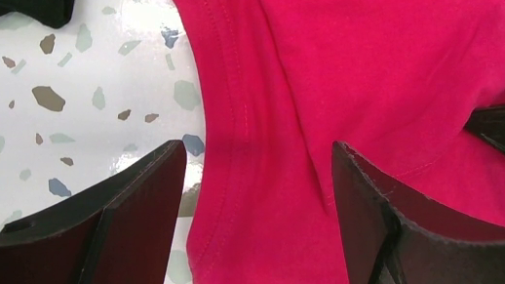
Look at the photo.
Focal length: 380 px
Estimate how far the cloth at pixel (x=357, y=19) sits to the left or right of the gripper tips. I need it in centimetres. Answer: right: 5.8 cm
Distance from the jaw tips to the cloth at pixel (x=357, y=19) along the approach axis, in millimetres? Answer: approximately 108 mm
